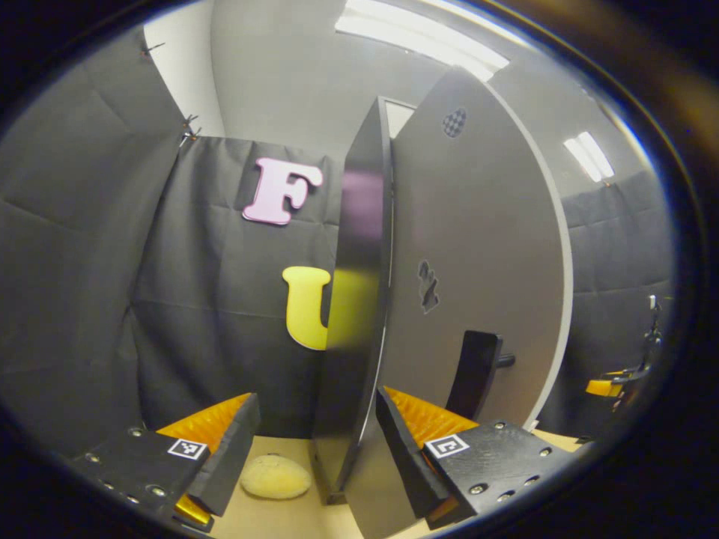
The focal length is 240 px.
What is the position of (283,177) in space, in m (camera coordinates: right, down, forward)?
(-0.295, -0.431, 0.877)

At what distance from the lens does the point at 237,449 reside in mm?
70

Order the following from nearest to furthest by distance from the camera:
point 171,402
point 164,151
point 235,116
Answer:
point 171,402, point 164,151, point 235,116

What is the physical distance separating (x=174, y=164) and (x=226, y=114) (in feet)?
5.098

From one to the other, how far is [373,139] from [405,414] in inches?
20.76

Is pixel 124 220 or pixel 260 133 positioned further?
pixel 260 133

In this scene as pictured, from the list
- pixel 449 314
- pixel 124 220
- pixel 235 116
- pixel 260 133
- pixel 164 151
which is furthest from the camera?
pixel 260 133

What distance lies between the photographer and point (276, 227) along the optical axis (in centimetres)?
82.8

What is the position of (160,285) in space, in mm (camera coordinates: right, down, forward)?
(-631, 58, 571)

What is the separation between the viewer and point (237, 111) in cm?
154.9

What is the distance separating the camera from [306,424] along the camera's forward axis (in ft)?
2.375

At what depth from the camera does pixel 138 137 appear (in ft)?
1.324

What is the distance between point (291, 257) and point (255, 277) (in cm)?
15.6

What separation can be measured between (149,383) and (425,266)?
0.881 m

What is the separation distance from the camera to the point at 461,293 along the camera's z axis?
220mm

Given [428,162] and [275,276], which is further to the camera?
[275,276]

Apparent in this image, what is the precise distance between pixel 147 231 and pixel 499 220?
0.905 m

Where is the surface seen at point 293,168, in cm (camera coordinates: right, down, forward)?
(-26.1, -49.5, 90.8)

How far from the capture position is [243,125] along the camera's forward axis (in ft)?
5.743

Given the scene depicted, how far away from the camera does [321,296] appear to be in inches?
32.48

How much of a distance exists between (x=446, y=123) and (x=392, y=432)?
35.1 cm

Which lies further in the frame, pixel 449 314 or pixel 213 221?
pixel 213 221

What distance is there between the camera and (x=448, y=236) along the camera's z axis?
0.252 metres
